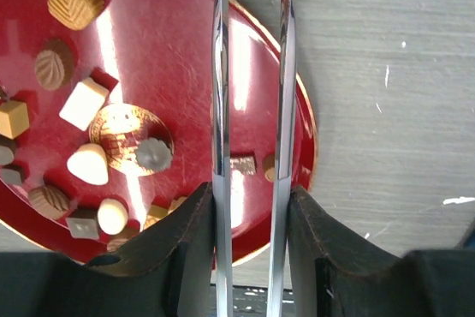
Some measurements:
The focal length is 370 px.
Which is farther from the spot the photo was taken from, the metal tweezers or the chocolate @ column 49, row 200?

chocolate

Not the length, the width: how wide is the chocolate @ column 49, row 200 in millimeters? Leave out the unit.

33

